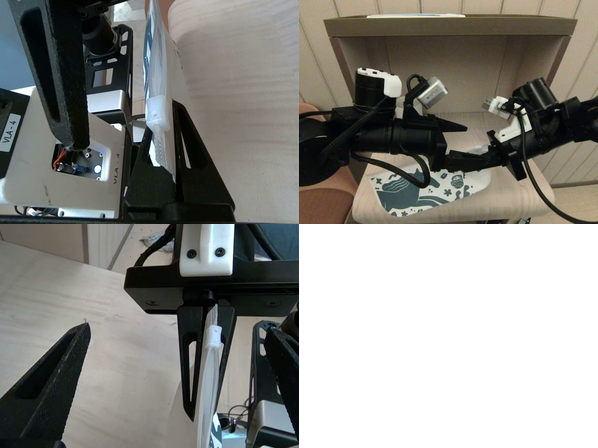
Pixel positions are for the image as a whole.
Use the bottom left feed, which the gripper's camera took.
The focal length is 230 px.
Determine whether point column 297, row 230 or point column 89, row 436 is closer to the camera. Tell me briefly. Point column 89, row 436, it seems.
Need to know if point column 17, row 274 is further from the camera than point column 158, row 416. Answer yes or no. yes
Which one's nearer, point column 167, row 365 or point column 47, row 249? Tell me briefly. Pretty sure it's point column 167, row 365.
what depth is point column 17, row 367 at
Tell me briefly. Roughly 0.248 meters.
